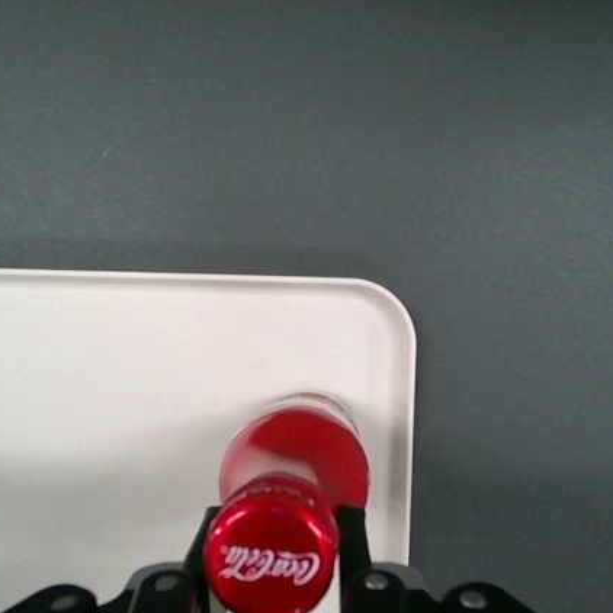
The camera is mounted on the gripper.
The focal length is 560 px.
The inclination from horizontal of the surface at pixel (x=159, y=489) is 1°.
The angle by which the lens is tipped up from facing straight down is 4°.
